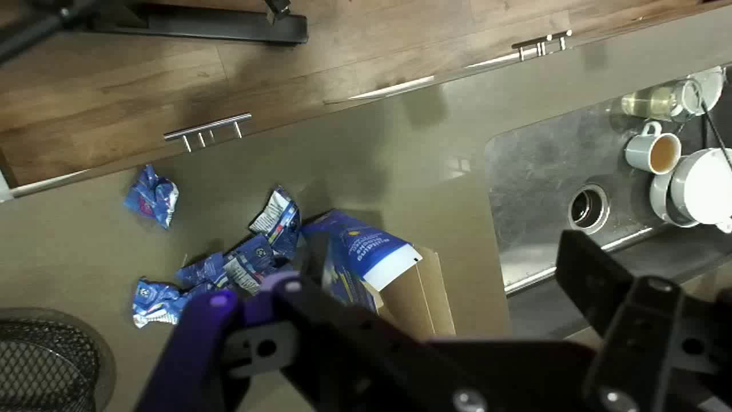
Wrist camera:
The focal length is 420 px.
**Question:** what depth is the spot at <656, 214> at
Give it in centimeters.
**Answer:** about 96.2 cm

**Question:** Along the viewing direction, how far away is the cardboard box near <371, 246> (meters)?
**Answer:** about 0.403 m

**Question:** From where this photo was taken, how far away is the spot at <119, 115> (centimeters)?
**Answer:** about 143.3 cm

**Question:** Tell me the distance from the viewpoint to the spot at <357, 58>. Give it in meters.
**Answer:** about 1.549 m

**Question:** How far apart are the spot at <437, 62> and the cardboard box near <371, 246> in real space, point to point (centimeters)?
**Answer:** about 140.4 cm

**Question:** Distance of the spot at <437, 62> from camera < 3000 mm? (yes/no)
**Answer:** yes

